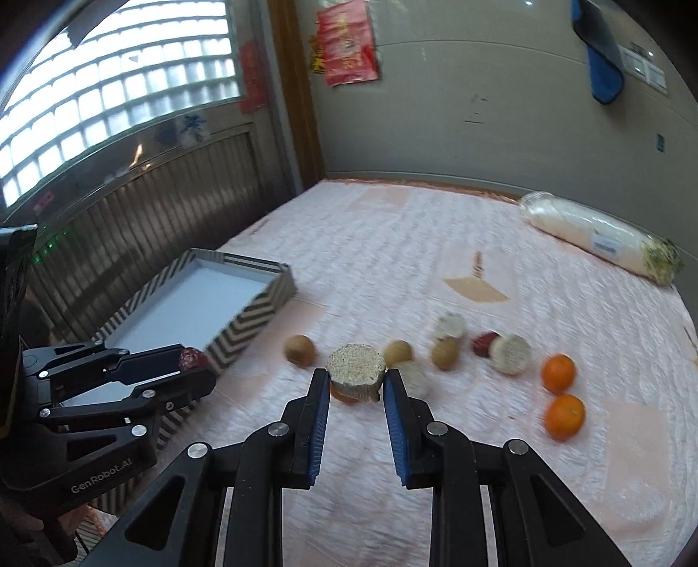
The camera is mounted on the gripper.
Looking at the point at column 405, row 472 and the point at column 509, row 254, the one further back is the point at column 509, row 254.
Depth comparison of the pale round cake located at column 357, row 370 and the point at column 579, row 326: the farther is the point at column 579, row 326.
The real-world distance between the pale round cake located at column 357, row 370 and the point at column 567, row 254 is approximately 38.4 cm.
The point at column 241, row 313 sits 23.6 cm from the camera.
